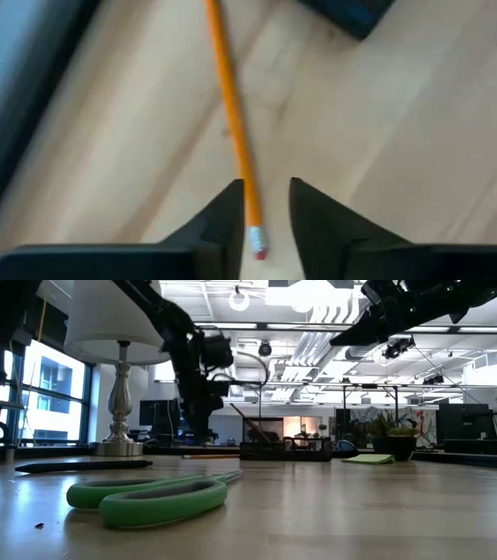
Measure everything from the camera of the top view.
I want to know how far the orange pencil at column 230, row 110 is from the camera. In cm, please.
15.1 cm
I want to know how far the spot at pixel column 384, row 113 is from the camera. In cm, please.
14.0 cm
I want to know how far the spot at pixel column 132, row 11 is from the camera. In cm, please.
16.3 cm
